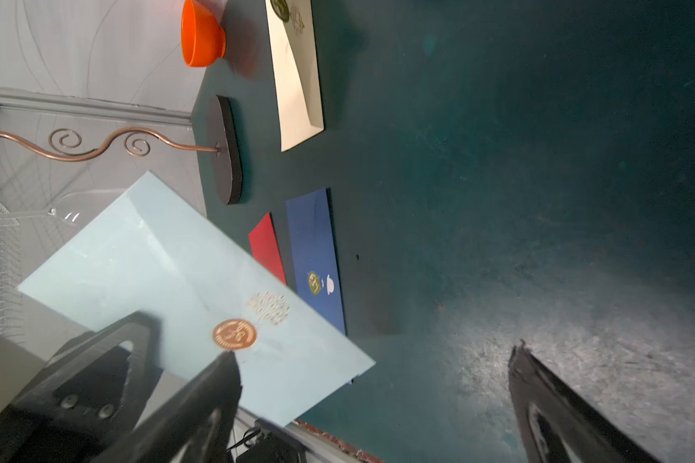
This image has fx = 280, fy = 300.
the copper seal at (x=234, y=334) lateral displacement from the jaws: 3.9 in to the left
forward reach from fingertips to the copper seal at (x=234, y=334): 3.2 in
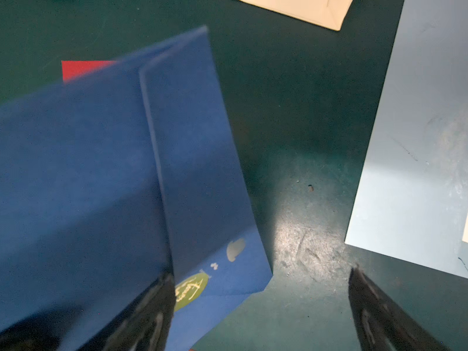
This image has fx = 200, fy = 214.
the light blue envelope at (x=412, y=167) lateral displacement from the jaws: 5.3 in to the right
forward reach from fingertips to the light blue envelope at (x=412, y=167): 3.7 in
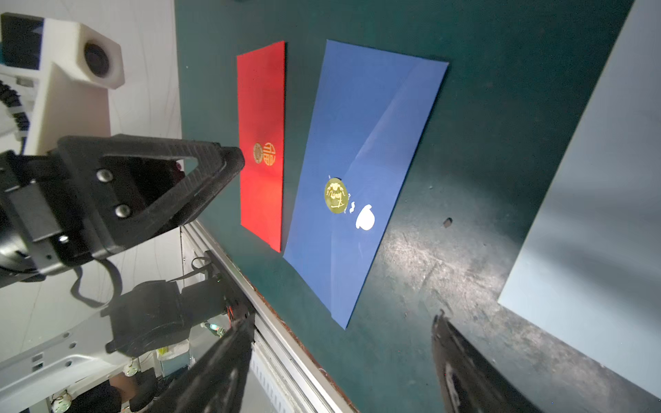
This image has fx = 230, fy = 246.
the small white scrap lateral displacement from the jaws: 0.9 in to the right
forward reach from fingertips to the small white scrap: 4.0 in
